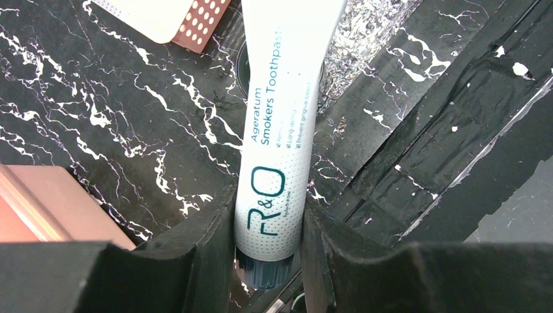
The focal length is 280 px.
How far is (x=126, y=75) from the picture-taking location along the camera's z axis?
422 mm

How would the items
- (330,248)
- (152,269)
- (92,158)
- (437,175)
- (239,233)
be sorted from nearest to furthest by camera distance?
(152,269)
(330,248)
(239,233)
(437,175)
(92,158)

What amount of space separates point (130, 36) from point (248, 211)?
0.422 meters

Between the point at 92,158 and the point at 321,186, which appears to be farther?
the point at 92,158

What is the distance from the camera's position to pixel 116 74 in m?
0.426

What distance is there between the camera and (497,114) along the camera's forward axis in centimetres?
31.8

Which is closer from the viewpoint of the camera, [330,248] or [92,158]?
[330,248]

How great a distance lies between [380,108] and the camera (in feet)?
1.135

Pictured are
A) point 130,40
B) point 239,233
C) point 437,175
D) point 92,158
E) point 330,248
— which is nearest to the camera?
point 330,248

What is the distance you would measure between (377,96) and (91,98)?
1.393 feet

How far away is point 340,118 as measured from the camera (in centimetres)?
35.7

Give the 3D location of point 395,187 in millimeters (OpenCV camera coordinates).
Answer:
(155, 35, 351)

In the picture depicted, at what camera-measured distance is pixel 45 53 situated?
17.82 inches

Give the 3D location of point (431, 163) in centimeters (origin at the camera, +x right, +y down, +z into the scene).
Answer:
(19.4, 0.6, 33.9)

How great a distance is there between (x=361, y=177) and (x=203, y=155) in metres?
0.218

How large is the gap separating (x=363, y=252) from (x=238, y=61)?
1.156 ft

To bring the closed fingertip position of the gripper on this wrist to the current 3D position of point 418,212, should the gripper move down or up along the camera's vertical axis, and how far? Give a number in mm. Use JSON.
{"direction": "down", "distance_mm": 48}

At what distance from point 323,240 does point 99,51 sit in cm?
48.6

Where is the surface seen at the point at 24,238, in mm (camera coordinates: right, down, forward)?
(-283, 91, 319)

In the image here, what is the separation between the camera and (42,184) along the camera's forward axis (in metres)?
0.386

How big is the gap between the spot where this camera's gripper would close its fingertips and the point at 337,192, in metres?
0.234

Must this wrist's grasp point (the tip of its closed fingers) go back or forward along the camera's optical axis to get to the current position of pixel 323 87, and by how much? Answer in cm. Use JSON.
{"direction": "forward", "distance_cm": 20.8}

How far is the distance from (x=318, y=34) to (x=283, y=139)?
33 millimetres

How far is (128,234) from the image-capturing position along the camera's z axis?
441 mm

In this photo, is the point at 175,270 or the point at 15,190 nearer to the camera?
the point at 175,270

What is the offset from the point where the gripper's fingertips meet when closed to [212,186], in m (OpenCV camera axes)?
(-0.082, 0.021, 0.254)

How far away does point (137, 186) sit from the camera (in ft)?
1.415
